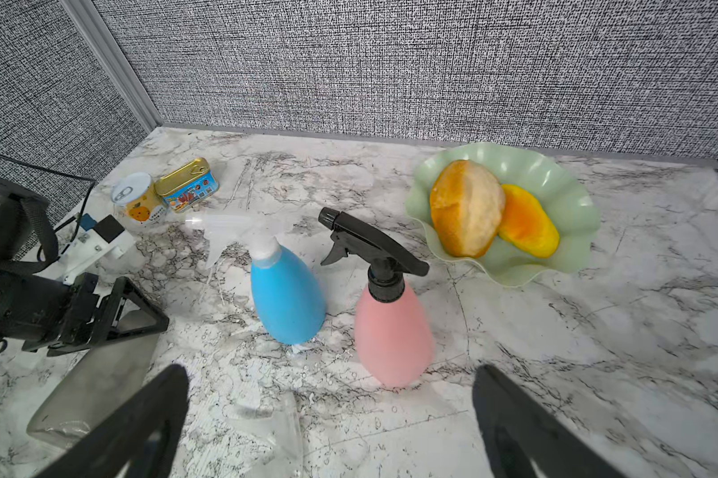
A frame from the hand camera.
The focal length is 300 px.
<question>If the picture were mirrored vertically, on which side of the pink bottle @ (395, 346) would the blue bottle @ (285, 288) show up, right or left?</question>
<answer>left</answer>
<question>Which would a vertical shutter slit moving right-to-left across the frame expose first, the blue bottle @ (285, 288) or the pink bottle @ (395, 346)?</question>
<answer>the pink bottle</answer>
